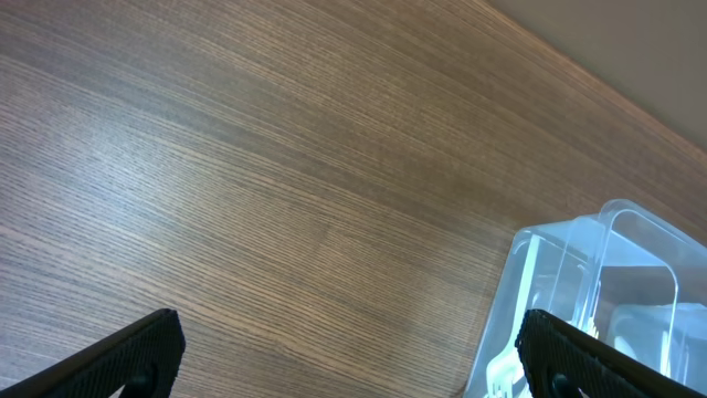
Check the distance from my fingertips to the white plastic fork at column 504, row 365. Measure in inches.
11
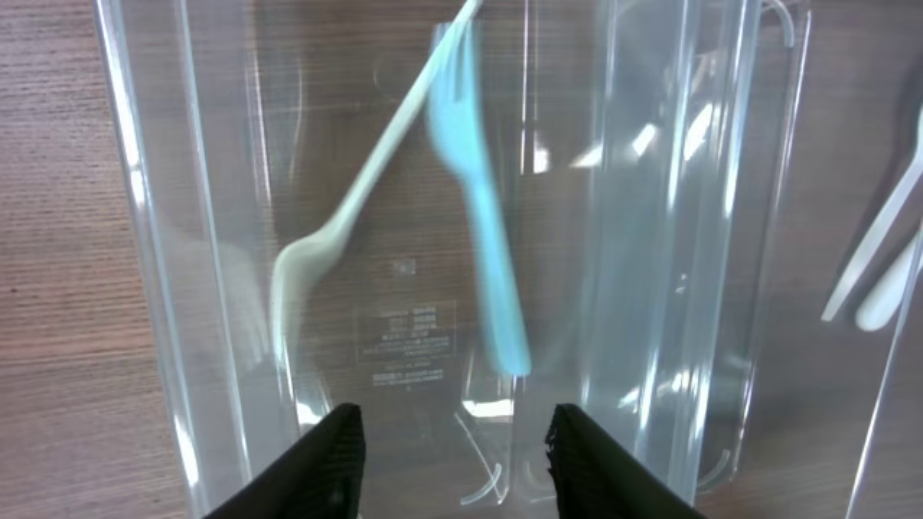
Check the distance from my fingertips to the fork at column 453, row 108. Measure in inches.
6
